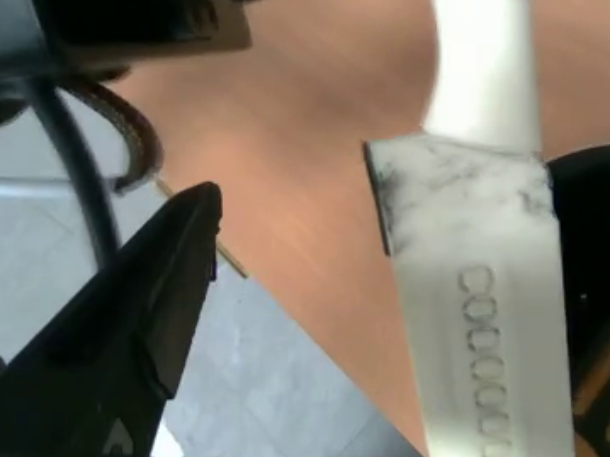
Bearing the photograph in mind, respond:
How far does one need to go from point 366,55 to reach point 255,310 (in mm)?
981

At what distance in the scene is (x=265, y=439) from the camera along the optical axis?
1.307m

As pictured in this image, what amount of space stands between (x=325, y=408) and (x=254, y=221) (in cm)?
86.8

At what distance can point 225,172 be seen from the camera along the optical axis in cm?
58.6

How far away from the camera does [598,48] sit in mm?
528

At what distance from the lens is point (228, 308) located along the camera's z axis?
5.003 ft

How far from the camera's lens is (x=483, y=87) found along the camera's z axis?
0.126 metres

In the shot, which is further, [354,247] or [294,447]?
[294,447]

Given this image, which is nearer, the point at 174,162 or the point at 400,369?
the point at 400,369

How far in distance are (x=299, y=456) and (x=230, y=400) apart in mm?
235

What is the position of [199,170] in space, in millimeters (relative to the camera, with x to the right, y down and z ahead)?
(-107, -60, 599)

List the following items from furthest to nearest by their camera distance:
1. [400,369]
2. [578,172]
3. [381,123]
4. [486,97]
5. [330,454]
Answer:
[330,454]
[381,123]
[400,369]
[578,172]
[486,97]

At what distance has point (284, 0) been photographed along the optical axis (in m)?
0.734

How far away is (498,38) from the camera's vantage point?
0.123 metres

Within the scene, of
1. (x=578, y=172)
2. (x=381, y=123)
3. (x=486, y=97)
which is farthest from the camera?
(x=381, y=123)

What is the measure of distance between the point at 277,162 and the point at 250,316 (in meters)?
0.972

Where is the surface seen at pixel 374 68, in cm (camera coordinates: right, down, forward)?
(7.8, -17.8, 60.9)

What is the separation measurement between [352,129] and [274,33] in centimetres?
21.4

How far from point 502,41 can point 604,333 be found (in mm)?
127

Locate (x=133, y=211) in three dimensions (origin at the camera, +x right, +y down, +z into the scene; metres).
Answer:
(-0.387, -0.040, 1.350)

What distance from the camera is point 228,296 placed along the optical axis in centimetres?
154.3

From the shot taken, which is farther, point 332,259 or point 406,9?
point 406,9

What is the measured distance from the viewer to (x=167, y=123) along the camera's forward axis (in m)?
0.656
